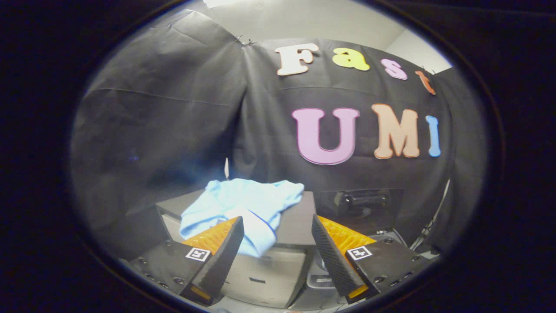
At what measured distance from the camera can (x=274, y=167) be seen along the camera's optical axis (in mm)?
720

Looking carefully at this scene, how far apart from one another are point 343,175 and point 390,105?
20.15 inches

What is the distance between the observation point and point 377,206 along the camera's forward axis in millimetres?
427

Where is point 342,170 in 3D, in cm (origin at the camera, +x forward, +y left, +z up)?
(64.5, -29.6, -4.4)

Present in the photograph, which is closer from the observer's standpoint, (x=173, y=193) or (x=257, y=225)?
(x=257, y=225)

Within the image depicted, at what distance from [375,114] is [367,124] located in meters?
0.084

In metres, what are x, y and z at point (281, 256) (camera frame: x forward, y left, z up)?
(0.194, 0.000, -0.185)

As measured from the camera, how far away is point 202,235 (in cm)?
9.0

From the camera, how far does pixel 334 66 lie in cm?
56.7

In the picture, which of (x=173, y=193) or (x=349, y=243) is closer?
(x=349, y=243)

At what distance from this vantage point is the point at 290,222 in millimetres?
262

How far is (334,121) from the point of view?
0.619 m

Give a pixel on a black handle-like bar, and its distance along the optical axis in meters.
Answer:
(360, 200), 0.439 meters

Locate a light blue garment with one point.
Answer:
(243, 204)

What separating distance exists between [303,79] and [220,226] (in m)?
0.776

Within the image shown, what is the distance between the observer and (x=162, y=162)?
1.161ft

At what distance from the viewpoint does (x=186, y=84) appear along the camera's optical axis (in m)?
0.363

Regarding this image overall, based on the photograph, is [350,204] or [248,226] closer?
[248,226]

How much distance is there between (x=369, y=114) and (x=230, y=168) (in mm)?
801
